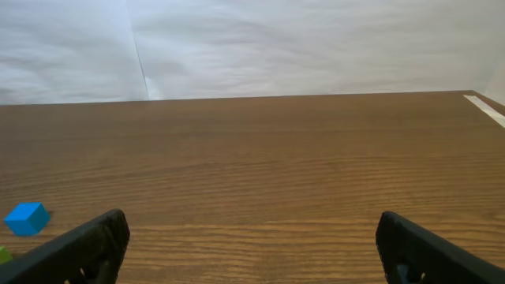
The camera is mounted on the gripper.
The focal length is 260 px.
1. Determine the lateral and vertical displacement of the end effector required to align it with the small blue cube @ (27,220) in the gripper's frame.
263 millimeters to the left; 144 millimeters down
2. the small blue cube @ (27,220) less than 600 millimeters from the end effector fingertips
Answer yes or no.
yes
